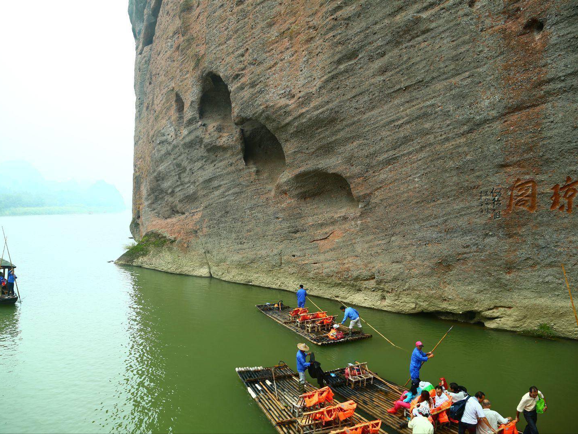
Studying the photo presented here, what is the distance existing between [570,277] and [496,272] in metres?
1.79

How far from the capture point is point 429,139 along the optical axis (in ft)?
40.5

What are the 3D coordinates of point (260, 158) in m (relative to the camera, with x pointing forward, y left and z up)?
(19.64, 1.59, 3.20)

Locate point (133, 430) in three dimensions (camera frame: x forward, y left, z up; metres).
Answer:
(6.91, 3.01, -4.13)

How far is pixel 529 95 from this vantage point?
1063 centimetres

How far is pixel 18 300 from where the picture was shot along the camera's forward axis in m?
17.2

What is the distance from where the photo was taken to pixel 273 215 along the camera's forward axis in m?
18.1

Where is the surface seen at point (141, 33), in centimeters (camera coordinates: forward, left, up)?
(3226, 1333, 1654)

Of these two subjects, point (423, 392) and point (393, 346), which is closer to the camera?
point (423, 392)

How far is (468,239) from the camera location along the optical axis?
11730mm

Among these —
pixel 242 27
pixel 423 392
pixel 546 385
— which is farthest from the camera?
pixel 242 27

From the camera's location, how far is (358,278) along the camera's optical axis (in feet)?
48.0

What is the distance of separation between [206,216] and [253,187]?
4332 millimetres

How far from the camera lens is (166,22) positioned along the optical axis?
995 inches

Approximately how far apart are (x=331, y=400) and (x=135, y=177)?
32.9 metres

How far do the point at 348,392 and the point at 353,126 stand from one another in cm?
978

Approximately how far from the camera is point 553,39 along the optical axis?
10.3 metres

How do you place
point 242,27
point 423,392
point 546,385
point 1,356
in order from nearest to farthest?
point 423,392 → point 546,385 → point 1,356 → point 242,27

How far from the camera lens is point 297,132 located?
1594 centimetres

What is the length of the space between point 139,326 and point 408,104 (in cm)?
1264

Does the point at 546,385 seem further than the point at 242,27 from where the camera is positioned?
No

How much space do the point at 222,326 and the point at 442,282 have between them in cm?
790

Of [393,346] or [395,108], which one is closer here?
[393,346]
